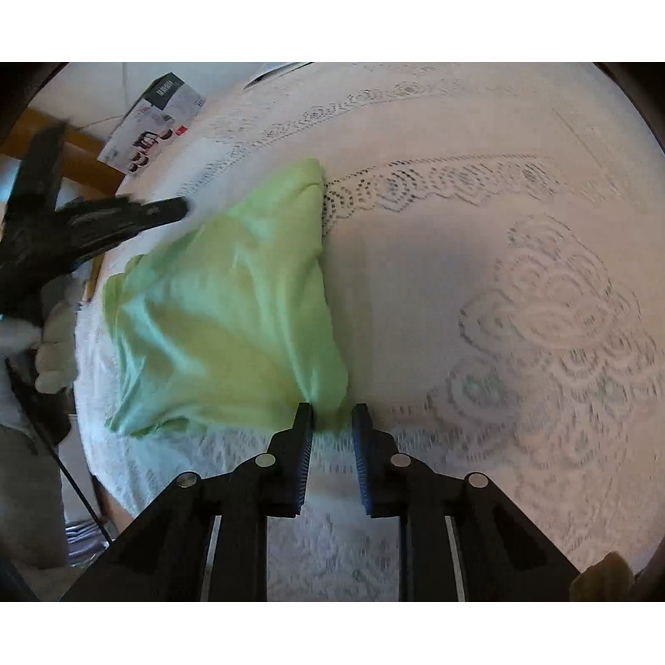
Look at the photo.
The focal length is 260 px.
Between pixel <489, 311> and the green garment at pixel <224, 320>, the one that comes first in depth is pixel <489, 311>.
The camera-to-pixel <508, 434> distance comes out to 9.2 centimeters.
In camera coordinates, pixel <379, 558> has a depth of 10.1 centimeters.
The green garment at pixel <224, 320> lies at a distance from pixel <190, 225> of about 13.9 centimeters.
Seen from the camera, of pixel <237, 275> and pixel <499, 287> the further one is pixel <237, 275>.
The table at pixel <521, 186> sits 10.2 centimeters from the camera.
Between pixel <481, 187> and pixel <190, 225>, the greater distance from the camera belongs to pixel <190, 225>.
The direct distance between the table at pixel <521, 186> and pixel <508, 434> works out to 13.5 centimeters.
